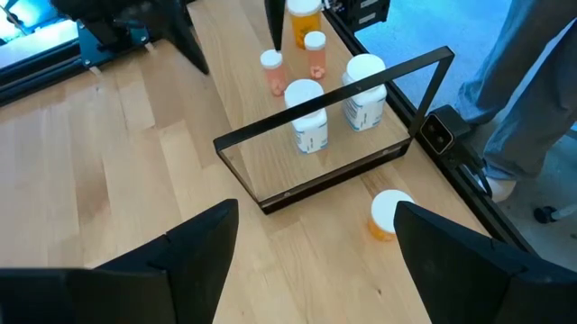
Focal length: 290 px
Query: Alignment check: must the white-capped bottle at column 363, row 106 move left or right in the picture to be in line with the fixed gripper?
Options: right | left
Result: left
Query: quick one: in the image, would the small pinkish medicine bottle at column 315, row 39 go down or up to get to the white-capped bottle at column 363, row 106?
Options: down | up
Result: down
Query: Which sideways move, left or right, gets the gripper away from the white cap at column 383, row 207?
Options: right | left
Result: left
